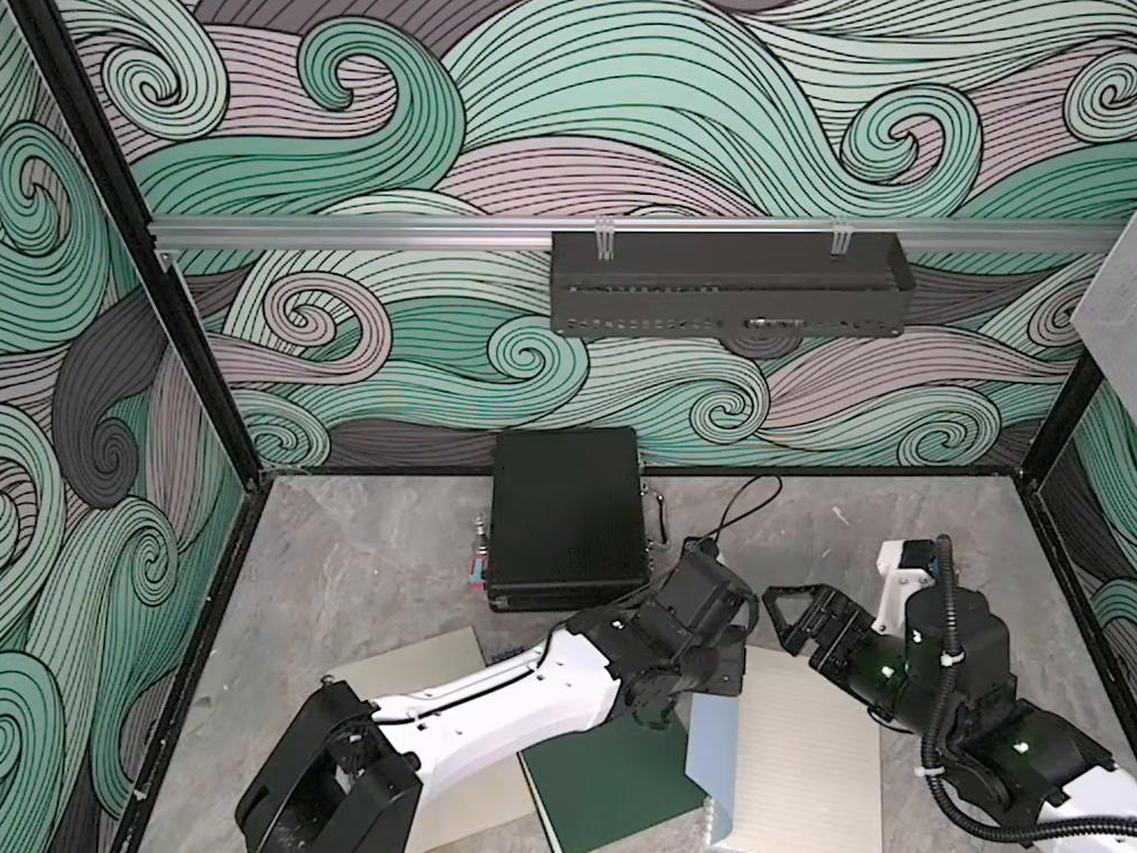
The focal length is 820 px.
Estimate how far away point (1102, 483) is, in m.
1.12
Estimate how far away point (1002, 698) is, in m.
0.59
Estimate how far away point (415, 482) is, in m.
1.24
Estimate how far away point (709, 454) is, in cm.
126.3
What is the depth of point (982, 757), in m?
0.56
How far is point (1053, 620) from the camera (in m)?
1.07
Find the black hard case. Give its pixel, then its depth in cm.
(563, 502), 118.1 cm
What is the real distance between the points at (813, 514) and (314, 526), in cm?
72.0
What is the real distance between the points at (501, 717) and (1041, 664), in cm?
78.0
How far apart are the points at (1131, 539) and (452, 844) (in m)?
0.92
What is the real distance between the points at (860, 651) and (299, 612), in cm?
72.7
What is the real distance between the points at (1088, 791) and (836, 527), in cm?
67.0
